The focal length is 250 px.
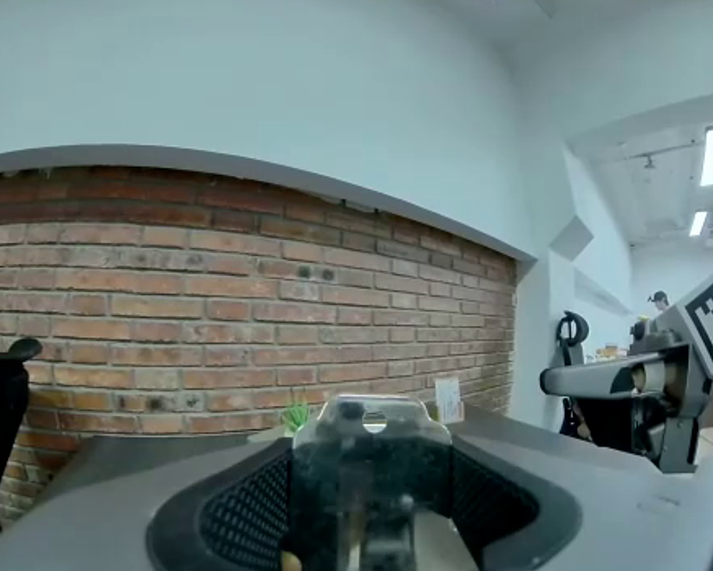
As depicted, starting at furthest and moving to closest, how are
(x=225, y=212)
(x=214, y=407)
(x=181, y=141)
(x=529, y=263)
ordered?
(x=529, y=263) → (x=225, y=212) → (x=214, y=407) → (x=181, y=141)

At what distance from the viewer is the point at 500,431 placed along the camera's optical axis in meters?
0.560

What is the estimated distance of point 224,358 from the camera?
0.554 m

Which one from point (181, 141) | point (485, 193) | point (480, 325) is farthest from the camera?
point (480, 325)

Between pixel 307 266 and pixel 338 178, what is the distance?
0.805 feet

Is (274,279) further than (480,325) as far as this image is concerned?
No

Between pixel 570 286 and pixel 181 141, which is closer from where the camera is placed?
pixel 181 141

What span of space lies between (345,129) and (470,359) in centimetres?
95.7

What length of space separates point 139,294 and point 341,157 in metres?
0.600

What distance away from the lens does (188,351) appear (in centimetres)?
51.8

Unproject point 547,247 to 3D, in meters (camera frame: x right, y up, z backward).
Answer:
(0.931, 0.218, -1.044)

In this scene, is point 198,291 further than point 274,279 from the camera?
No

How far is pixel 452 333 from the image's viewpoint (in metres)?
0.923

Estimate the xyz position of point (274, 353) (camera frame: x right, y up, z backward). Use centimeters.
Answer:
(-21.6, -17.4, -61.4)

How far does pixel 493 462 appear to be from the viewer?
0.058 metres

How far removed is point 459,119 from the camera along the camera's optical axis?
0.887m

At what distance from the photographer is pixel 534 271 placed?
1.098 meters

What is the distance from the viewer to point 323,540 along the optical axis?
0.199 feet

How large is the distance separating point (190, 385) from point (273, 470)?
0.607 metres

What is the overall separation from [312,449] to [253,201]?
26.73 inches

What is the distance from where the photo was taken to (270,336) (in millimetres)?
614

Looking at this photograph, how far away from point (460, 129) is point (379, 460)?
1.132 meters

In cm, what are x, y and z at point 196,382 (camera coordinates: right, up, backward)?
(-39.4, -22.5, -51.4)
